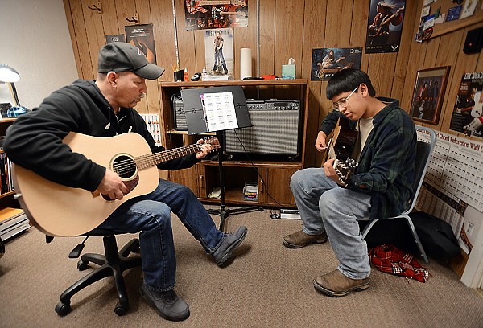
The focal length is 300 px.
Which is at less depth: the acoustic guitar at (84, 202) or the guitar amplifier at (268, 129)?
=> the acoustic guitar
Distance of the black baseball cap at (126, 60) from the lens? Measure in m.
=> 1.333 metres
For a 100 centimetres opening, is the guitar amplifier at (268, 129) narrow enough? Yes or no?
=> yes
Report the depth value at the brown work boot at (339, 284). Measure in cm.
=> 150.9 centimetres
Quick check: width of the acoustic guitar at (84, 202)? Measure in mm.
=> 391 millimetres
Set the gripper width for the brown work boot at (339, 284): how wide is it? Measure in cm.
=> 12.8 centimetres
